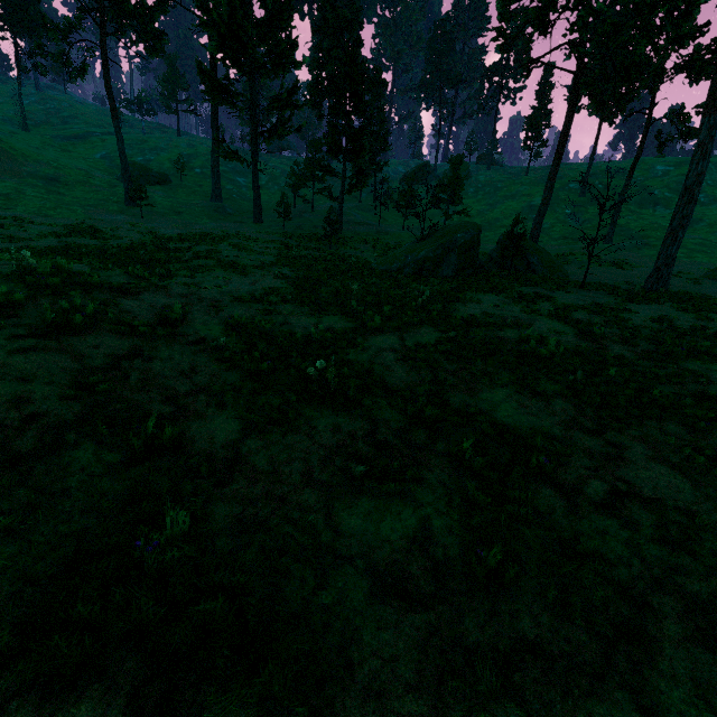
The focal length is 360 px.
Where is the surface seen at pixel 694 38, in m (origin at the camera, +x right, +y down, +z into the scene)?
(26.60, -25.36, 28.42)

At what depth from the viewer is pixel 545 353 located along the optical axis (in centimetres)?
938

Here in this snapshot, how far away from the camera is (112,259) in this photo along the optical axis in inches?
717

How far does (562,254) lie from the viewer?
1260 inches

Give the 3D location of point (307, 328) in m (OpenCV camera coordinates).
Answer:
(-1.57, -0.91, 11.04)

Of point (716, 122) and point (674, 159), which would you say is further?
point (674, 159)

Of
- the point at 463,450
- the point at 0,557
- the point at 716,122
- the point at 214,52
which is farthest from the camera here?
the point at 214,52

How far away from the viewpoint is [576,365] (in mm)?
8906

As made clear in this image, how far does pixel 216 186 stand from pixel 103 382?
4806cm

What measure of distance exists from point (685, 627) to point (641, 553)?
2.51 ft

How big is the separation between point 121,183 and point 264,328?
49953 millimetres

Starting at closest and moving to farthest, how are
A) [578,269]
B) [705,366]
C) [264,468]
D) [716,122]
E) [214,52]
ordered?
1. [264,468]
2. [705,366]
3. [716,122]
4. [578,269]
5. [214,52]

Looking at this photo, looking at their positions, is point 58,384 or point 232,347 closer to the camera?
point 58,384

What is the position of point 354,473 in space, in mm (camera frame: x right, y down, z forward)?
(-53, 1560, 4871)

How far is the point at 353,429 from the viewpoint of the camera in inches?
237

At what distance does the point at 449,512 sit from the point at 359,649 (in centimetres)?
190

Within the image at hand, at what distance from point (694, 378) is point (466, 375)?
5.72 meters

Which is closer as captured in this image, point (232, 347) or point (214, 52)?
point (232, 347)

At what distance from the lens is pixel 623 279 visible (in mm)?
24562

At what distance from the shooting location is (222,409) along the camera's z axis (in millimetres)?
6219

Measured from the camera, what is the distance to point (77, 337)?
640cm

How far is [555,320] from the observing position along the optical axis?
13.2 m

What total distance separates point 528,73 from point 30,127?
7630 centimetres
